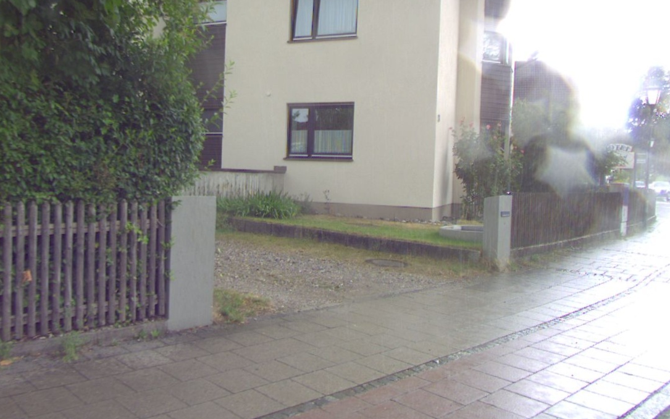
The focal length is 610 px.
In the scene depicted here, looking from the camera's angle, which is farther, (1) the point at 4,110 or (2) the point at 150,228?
(2) the point at 150,228

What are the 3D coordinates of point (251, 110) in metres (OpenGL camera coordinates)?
(-2.21, 2.52, -16.09)

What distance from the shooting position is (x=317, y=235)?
1146 cm

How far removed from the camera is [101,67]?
4872 mm

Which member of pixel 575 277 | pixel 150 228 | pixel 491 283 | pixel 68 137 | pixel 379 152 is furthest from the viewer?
pixel 379 152

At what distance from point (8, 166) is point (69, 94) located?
857 millimetres

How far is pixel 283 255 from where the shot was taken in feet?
32.4

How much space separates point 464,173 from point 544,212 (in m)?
4.61

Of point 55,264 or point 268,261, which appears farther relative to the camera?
point 268,261

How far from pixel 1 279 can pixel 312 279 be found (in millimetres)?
4559

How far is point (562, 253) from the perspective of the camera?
468 inches

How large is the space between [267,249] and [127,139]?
218 inches

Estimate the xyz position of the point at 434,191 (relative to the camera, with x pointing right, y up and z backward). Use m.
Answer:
(2.26, 0.41, -14.85)

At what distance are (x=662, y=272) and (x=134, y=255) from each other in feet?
28.2

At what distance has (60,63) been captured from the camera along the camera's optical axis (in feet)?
15.2

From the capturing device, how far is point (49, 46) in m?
4.59

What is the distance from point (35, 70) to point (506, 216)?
7758 millimetres

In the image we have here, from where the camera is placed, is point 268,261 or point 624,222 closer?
point 268,261

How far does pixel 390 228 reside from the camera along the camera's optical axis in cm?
1206

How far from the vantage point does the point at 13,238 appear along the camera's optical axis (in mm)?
4354

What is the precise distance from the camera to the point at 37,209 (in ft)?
14.2

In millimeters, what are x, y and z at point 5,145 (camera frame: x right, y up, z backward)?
(-2398, 447, -4168)

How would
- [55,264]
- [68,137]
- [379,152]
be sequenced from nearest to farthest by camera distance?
[55,264] < [68,137] < [379,152]
